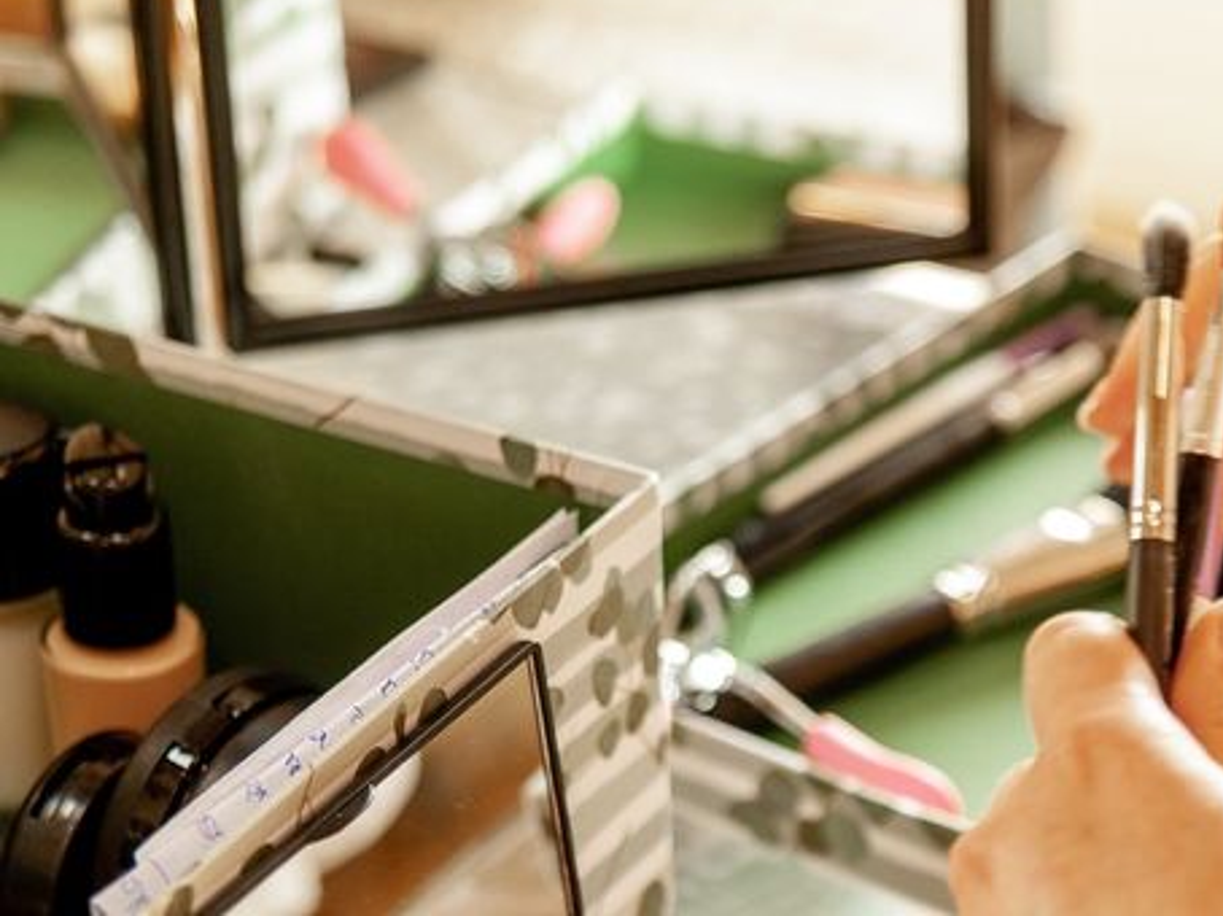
1. Please estimate how far the pink cosmetic item at (814, 728) lies from the makeup brush at (1159, 440). Measure in cm.
16.8 cm
2. What's the distance between the foundation bottle at (114, 596) and the cosmetic jar at (192, 755)? Measure in cm.
6.8 cm
3. closer to camera: the makeup brush at (1159, 440) or the pink cosmetic item at (814, 728)?
the makeup brush
4. Which is more close to camera, pixel (203, 20) or the cosmetic jar at (192, 755)?
the cosmetic jar at (192, 755)
5. Estimate the camera's range to the foundation bottle at (114, 596). Measure in cm.
79.7 cm
6. Identify the one closer to the camera: pixel (612, 604) or pixel (254, 20).
pixel (612, 604)
7. How far into the scene is pixel (507, 257), counting from the camera? Measure in cm.
106.0 cm
